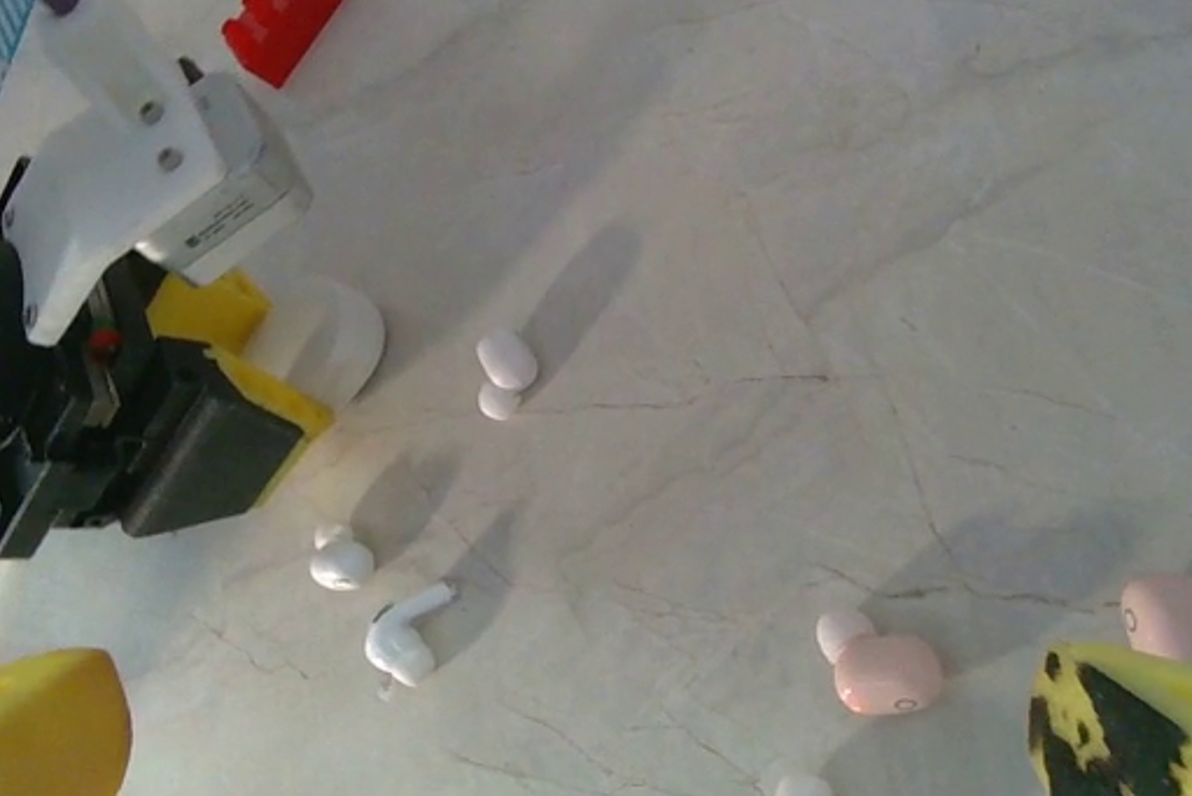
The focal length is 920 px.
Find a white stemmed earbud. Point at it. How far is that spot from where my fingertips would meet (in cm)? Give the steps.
Where the fingertips would meet: at (575, 694), depth ≈ 9.3 cm
White stemmed earbud: at (404, 631), depth ≈ 27.0 cm
Ahead = object depth − fingertip depth = 27.0 − 9.3 = 17.7 cm
Right of the fingertips ≈ -4.7 cm
Down from the fingertips ≈ 4.8 cm
Distance = √(ahead² + right² + down²) = √(17.7² + (-4.7)² + 4.8²) = 18.9 cm
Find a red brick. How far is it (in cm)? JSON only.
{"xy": [292, 3], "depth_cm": 39.0}
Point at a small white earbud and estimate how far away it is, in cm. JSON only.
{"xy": [507, 369], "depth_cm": 27.3}
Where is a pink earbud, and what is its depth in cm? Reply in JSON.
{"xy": [880, 671], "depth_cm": 18.8}
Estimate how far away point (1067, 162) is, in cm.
20.2
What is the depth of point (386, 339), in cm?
32.1
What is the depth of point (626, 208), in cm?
27.3
